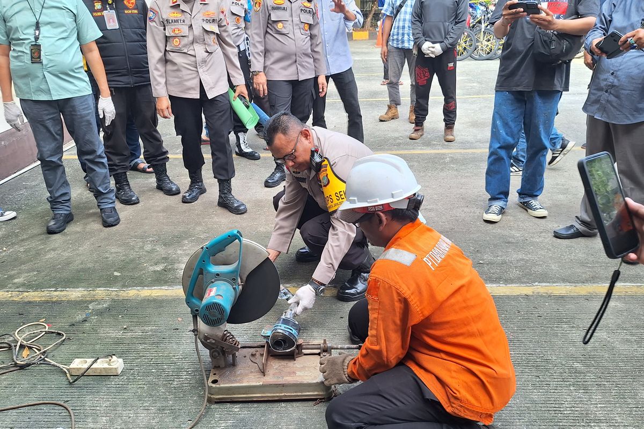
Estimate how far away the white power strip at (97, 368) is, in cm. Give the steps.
Opposite edges: (69, 366), (124, 365)
True size ≈ 28.6 cm
Apparent size = √((124 − 69)² + (366 − 365)²) = 55 px
Focal length ≈ 490 px
Depth = focal length × true size / apparent size = 490 × 28.6 / 55 = 254.8 cm
